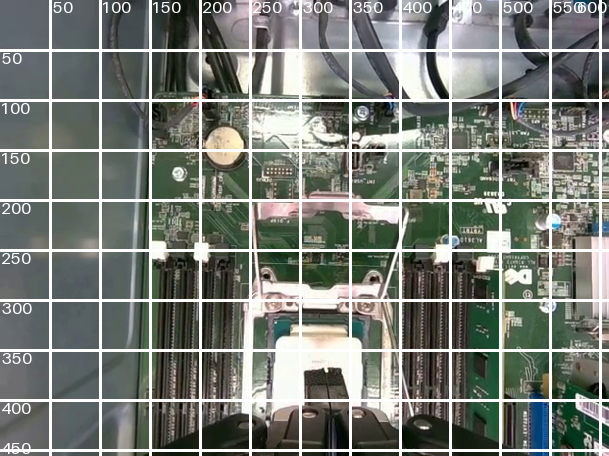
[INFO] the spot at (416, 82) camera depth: 0.22 m
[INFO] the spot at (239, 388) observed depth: 0.19 m
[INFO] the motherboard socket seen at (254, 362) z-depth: 0.19 m
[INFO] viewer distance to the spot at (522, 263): 0.20 m
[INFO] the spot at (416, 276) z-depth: 0.19 m
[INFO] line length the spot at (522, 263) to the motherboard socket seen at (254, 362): 0.15 m
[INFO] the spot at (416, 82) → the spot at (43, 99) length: 0.18 m
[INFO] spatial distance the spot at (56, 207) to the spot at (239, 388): 0.12 m
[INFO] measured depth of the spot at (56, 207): 0.13 m
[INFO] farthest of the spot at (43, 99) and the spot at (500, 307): the spot at (500, 307)
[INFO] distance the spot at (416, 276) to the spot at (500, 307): 0.04 m
